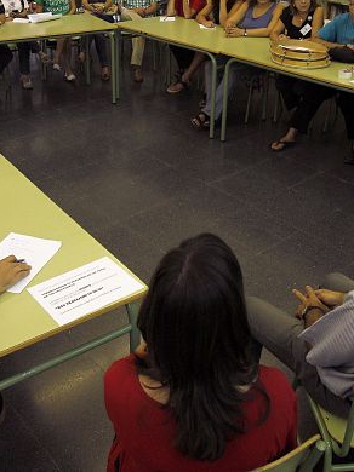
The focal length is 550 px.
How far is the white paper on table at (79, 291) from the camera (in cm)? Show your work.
Edge pixels: (42, 308), (130, 271)
True span ~ 31.1 cm
Apparent span = sqrt((130 - 42)**2 + (308 - 271)**2) = 95 px
Depth = focal length * true span / apparent span = 550 * 31.1 / 95 = 180.1 cm
